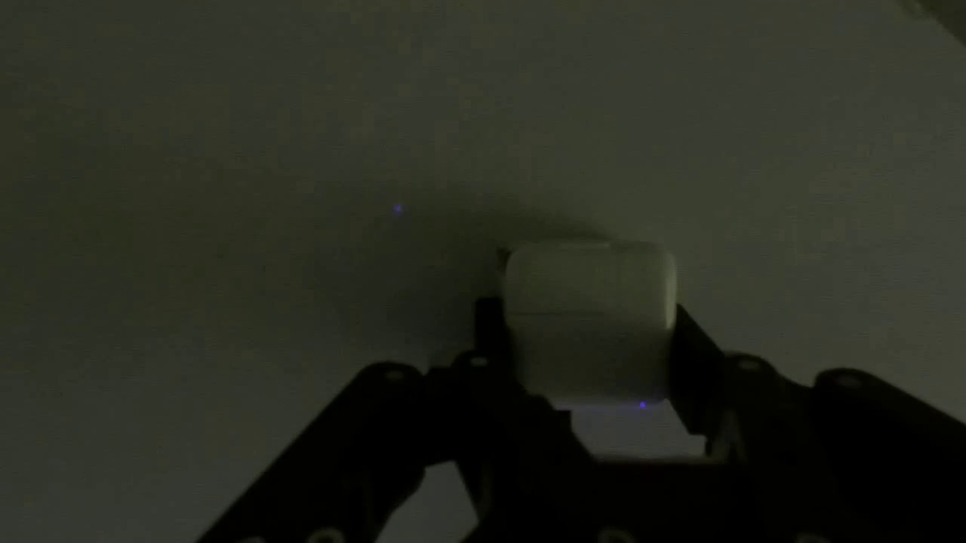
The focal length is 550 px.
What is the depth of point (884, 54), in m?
0.18
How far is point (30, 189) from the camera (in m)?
0.17
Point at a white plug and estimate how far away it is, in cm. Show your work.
Location: (589, 292)
Edges: (506, 323), (675, 323)
Size in the image = 675 - 506 = 169 px
Actual size: about 4.4 cm
Depth = focal length * actual size / size in the image = 550 * 4.4 / 169 = 14.3 cm
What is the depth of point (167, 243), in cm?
17.0
